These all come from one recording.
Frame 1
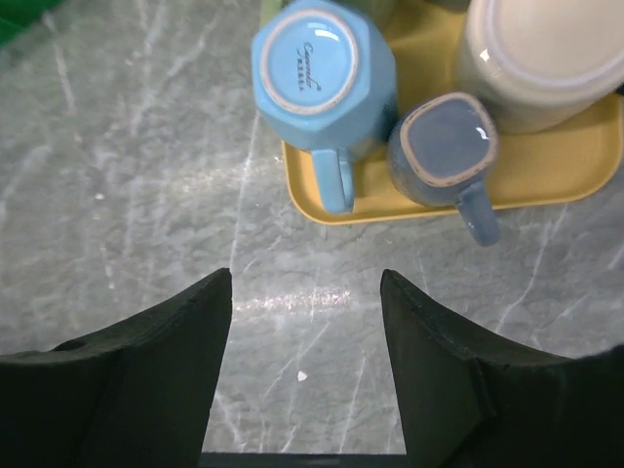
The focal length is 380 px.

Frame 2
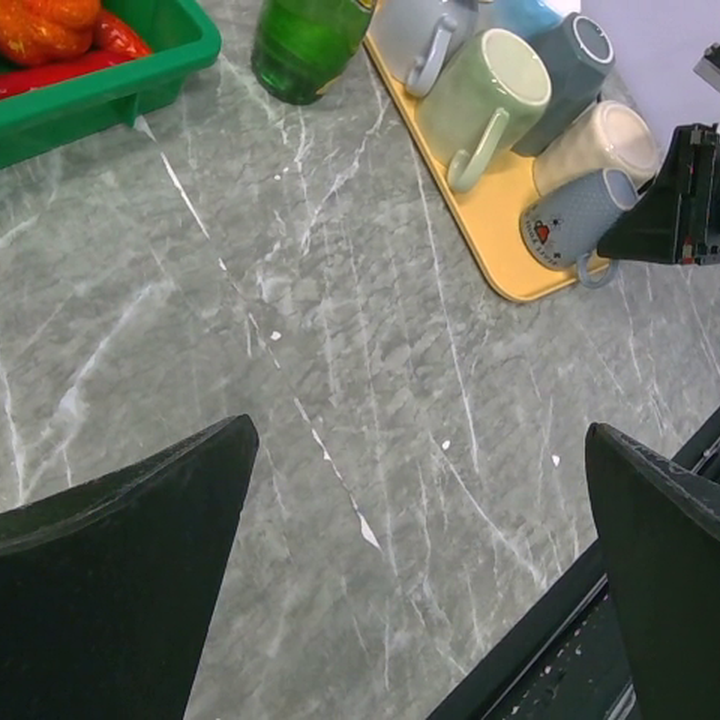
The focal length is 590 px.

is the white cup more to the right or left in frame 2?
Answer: Right
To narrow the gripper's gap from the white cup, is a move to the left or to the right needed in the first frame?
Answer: Right
